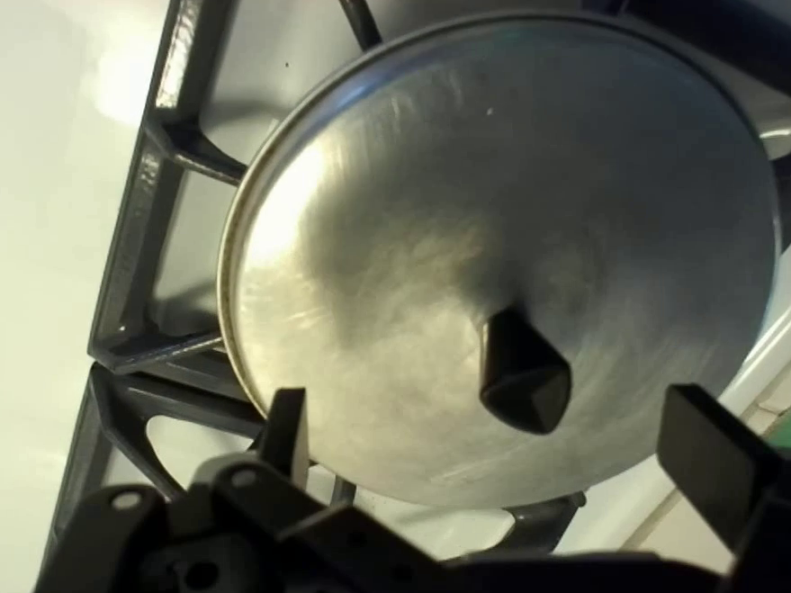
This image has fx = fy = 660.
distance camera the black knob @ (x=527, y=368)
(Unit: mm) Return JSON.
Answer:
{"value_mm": 155}
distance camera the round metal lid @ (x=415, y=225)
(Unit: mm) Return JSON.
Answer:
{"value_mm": 171}
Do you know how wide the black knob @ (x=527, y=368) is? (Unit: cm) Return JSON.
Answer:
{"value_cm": 2.8}
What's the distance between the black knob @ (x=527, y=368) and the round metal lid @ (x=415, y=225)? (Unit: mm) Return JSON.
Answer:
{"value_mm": 47}
